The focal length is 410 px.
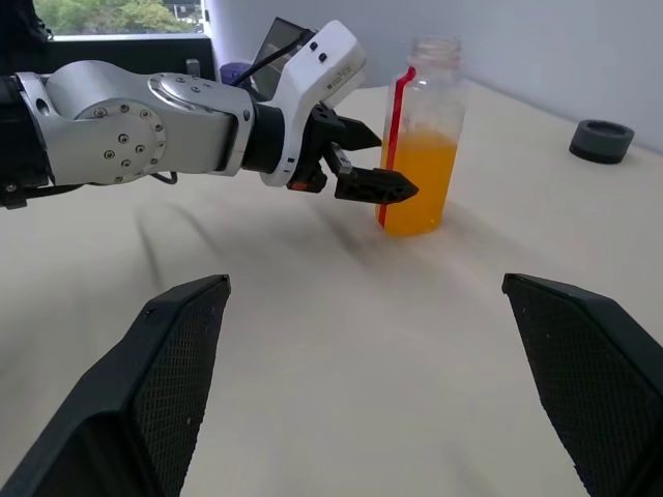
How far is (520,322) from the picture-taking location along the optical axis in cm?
9.7

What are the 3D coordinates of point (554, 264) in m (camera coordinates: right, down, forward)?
(0.196, 0.015, 0.345)

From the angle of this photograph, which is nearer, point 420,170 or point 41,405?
point 41,405

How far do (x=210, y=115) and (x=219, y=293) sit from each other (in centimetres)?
20.1

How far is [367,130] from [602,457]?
31.8 centimetres

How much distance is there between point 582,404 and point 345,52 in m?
0.258

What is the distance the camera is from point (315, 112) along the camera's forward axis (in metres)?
0.308

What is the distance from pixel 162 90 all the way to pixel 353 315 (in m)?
0.194

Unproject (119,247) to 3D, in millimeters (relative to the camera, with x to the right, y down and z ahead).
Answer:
(-172, 1, 342)

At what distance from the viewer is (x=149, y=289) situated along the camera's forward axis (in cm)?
30.4

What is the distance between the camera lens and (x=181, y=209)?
1.285 feet

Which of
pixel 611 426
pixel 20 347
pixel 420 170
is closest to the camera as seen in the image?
pixel 611 426

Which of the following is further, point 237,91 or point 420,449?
point 237,91

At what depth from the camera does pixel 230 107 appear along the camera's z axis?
0.275 meters

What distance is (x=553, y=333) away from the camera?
8.3cm

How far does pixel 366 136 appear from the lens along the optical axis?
357 mm

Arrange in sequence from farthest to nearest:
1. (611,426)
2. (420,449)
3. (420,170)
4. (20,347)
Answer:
(420,170)
(20,347)
(420,449)
(611,426)

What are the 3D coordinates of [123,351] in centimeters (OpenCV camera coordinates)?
(-3.2, 1.7, 6.5)

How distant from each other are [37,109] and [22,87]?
0.016 meters

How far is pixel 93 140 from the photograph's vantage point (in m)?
0.231

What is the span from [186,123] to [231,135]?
3.3cm

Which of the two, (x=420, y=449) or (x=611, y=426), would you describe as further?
(x=420, y=449)

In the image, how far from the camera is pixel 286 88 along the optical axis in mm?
296
